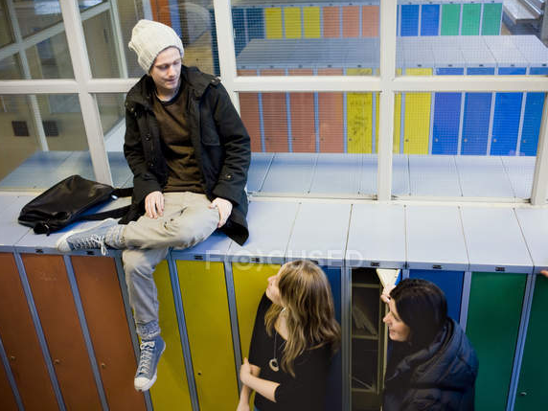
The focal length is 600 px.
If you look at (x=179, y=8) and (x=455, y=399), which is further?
(x=179, y=8)

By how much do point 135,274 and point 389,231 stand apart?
1.29 metres

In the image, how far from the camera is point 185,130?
303cm

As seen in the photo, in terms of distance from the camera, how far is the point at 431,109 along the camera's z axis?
10.1ft

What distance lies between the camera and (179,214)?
3.04 m

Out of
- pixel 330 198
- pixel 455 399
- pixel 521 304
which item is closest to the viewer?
pixel 455 399

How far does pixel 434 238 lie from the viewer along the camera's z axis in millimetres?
2985

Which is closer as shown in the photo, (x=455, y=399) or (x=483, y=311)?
(x=455, y=399)

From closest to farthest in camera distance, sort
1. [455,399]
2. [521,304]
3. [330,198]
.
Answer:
[455,399], [521,304], [330,198]

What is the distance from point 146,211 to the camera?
306cm

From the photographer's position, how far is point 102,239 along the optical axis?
9.67 ft

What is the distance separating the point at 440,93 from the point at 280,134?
876 millimetres

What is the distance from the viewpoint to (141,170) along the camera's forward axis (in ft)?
10.2

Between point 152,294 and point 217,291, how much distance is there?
347mm

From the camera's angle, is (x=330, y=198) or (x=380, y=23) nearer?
(x=380, y=23)

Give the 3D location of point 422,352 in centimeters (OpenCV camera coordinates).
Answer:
(60, 59, 240)

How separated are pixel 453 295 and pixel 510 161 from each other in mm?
838

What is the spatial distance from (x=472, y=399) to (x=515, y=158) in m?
1.33

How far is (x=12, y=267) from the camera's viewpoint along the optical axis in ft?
10.8

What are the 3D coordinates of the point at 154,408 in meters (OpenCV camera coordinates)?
(-0.72, 1.22, 3.61)

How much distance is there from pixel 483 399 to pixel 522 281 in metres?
0.74

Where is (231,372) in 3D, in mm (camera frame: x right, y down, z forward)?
(-240, 938, 3364)

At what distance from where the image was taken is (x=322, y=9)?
2.95m
